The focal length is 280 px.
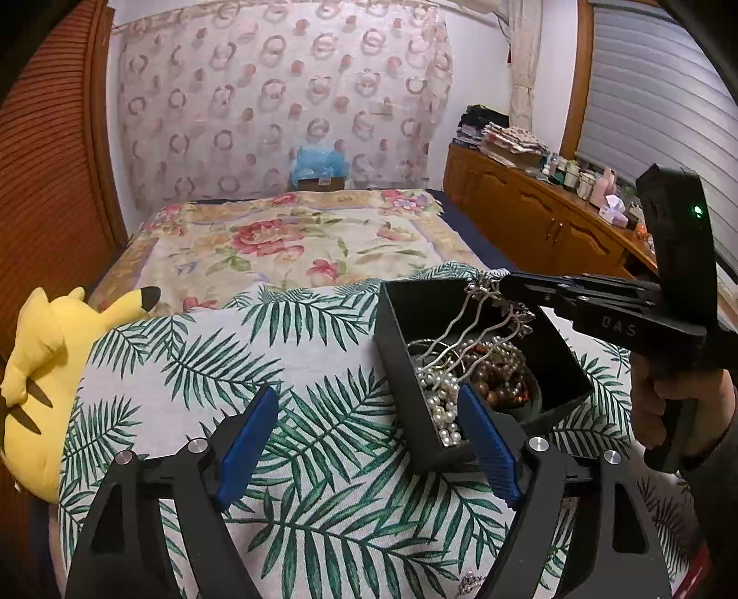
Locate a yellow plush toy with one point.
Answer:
[50,363]

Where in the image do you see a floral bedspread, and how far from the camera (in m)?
(286, 240), 0.929 m

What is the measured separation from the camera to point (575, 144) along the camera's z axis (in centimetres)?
122.4

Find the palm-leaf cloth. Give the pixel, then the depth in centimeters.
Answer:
(313, 349), 22.9 centimeters

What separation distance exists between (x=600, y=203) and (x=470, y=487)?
1575mm

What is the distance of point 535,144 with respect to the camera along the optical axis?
1260 mm

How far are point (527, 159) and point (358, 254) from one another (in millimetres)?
1303

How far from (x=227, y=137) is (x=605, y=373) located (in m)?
2.055

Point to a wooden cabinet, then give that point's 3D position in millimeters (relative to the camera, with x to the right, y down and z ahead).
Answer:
[544,221], at (922, -482, 1219)

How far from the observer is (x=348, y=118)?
157.6cm

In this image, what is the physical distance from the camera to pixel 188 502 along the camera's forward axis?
0.046 m

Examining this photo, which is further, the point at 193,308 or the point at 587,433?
the point at 193,308

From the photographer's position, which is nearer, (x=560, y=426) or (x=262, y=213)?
(x=560, y=426)

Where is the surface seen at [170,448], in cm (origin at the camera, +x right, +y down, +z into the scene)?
(-14.0, 9.6, 14.8)

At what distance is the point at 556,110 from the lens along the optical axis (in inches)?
47.51

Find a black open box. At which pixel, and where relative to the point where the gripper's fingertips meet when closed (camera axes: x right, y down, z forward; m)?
[396,332], offset (0.018, -0.023, 0.046)

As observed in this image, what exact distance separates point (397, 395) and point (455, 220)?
1161 millimetres

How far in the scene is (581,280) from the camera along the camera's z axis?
17.1 centimetres

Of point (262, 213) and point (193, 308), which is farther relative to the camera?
point (262, 213)

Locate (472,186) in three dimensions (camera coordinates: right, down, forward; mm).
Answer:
(722, -881, 1737)

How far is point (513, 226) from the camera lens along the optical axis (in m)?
1.450

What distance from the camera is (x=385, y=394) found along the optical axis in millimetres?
205

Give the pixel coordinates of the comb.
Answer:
[485, 317]
